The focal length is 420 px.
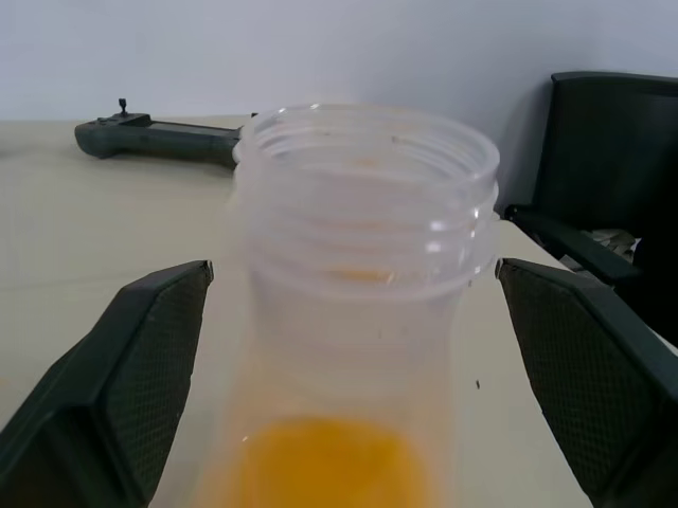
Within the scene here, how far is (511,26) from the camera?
80.6 cm

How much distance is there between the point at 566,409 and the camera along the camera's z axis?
0.073 metres

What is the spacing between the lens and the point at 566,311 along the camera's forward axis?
0.074 meters

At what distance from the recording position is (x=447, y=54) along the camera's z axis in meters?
0.795

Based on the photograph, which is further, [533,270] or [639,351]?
[533,270]

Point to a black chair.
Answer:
[610, 159]

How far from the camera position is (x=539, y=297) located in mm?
83

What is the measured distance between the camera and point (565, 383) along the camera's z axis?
0.239 feet

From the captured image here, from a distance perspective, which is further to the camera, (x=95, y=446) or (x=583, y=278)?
(x=583, y=278)

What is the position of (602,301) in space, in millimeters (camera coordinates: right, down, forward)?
(46, 8, 71)

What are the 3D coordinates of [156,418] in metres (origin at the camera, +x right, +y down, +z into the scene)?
(-0.029, 0.027, 0.068)

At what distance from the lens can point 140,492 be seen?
63 mm

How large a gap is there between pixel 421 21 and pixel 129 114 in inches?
21.04

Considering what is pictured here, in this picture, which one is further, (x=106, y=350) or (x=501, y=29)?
(x=501, y=29)

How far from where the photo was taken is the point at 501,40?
2.670 ft

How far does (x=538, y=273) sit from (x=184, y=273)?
7.3cm

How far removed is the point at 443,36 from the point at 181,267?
2.736 ft
